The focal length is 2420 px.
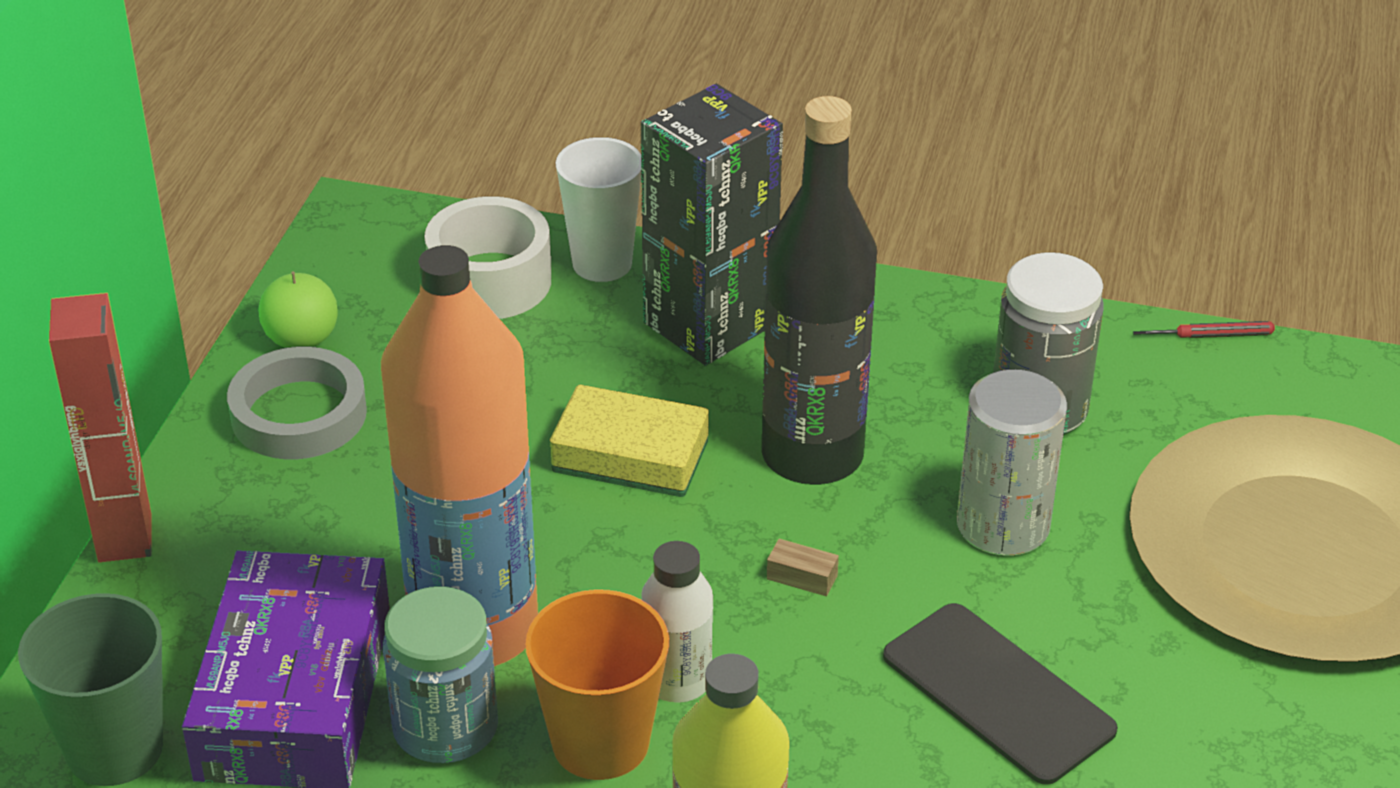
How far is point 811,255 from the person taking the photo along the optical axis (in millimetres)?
1629

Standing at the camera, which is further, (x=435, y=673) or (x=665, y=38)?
(x=665, y=38)

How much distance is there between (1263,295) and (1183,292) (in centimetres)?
11.3

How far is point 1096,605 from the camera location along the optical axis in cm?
166.4

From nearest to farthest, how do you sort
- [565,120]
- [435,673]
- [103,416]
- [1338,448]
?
[435,673] → [103,416] → [1338,448] → [565,120]

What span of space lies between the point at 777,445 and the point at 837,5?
7.874 ft

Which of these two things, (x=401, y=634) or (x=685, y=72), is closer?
(x=401, y=634)

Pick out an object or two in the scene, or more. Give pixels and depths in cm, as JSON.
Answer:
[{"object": "cup", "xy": [600, 205], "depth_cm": 187.6}, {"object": "bottle", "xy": [462, 450], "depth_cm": 148.9}]

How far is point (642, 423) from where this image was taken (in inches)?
69.16

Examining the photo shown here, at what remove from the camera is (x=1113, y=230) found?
3.568 meters

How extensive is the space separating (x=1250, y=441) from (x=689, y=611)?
18.96 inches

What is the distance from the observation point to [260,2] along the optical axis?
13.254 ft

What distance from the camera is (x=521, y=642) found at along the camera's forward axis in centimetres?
162.4

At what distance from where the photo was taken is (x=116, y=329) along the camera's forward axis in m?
2.081

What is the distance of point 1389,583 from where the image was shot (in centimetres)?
167.5

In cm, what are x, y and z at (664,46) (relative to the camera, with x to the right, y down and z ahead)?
(-5.8, -56.6, 394.2)

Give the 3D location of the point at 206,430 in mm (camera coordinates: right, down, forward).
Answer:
(-367, 27, 1798)

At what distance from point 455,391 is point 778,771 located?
0.989ft
